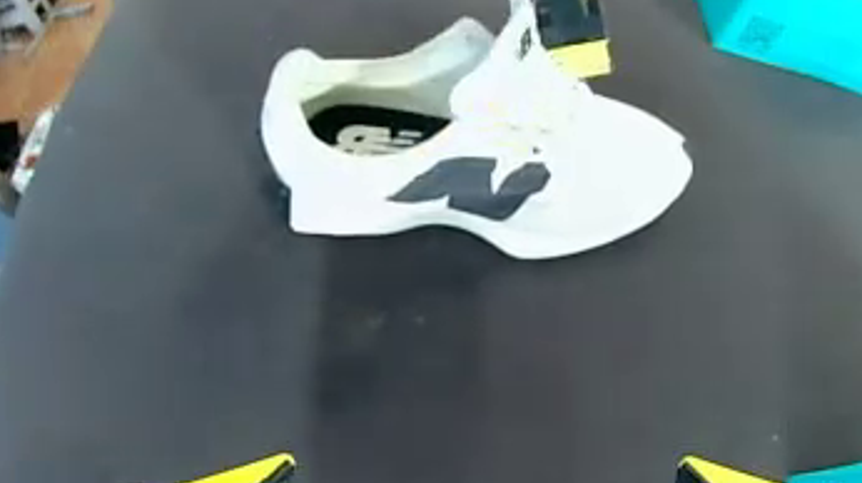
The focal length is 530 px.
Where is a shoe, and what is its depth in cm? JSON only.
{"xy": [467, 130], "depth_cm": 27.8}
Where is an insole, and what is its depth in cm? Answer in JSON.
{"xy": [362, 130], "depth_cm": 33.5}
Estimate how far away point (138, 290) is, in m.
0.319
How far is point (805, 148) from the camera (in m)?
0.440
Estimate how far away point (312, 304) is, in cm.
33.3
